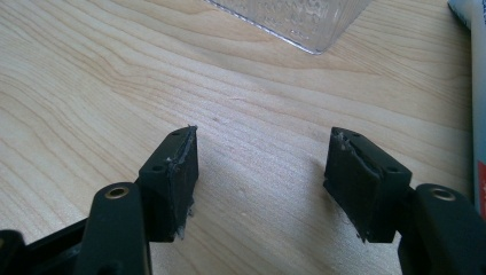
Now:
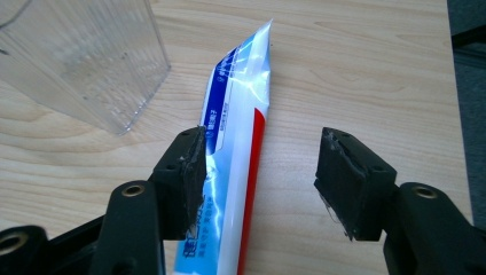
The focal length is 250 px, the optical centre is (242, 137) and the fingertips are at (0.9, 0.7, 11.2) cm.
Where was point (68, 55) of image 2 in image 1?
out of view
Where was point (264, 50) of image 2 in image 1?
out of view
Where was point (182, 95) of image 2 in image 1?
[395, 30]
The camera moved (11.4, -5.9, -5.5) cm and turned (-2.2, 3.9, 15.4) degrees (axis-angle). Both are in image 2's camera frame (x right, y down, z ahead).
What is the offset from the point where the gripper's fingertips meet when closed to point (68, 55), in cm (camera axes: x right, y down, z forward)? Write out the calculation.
In image 1: out of view, so can't triangulate
Estimated depth ~ 13.2 cm
Right of the camera = (x - centre x) * depth / focal length = (68 - 242) * 13.2 / 250 = -9.2 cm
Down from the camera = (y - centre y) * depth / focal length = (55 - 137) * 13.2 / 250 = -4.3 cm
Offset = (right, down, depth) - fingertips = (-9.2, -4.3, 13.2) - (0.9, 0.7, 11.2) = (-10.1, -5.0, 2.0) cm
Between the fingers? no
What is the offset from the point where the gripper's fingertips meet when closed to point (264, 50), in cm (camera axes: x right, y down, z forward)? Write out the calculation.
In image 1: out of view, so can't triangulate
Estimated depth ~ 18.5 cm
Right of the camera = (x - centre x) * depth / focal length = (264 - 242) * 18.5 / 250 = 1.6 cm
Down from the camera = (y - centre y) * depth / focal length = (50 - 137) * 18.5 / 250 = -6.4 cm
Offset = (right, down, depth) - fingertips = (1.6, -6.4, 18.5) - (0.9, 0.7, 11.2) = (0.7, -7.1, 7.3) cm
Between the fingers? no
